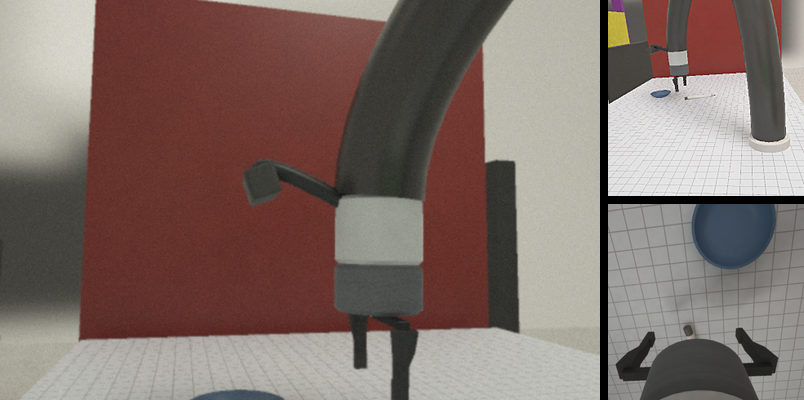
Q1. In terms of depth, which comes first from the camera: the point at 707,301 or the bowl at pixel 732,232?
A1. the bowl at pixel 732,232

Q2. Tell me the distance from the viewpoint to the point at 661,280.
A2. 7.1 inches

Q3. Where along the depth axis is the point at 786,383, counting from the camera?
A3. 10.3 inches

Q4. what is distance of the point at 781,248 to the camera
A4. 7.1 inches

Q5. Tell me the distance from the viewpoint to the point at 759,387.
A5. 10.2 inches

Q6. Estimate how far the bowl at pixel 732,232 lies from the point at 759,387 in the physical scene.
A6. 9.8 inches

Q7. What distance separates the point at 795,288 from the camera?
A7. 7.9 inches

